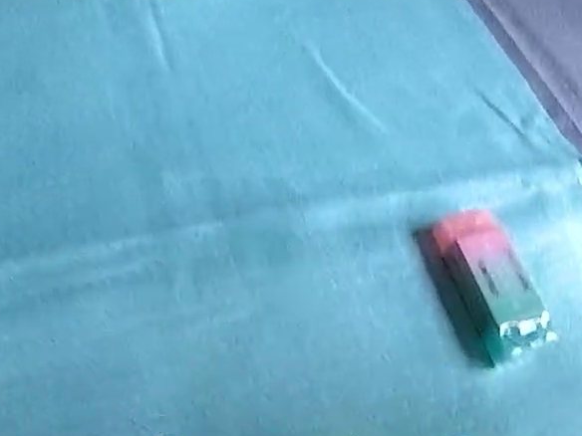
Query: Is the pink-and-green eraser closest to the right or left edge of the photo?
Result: Right.
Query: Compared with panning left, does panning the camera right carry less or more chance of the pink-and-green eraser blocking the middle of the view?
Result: More.
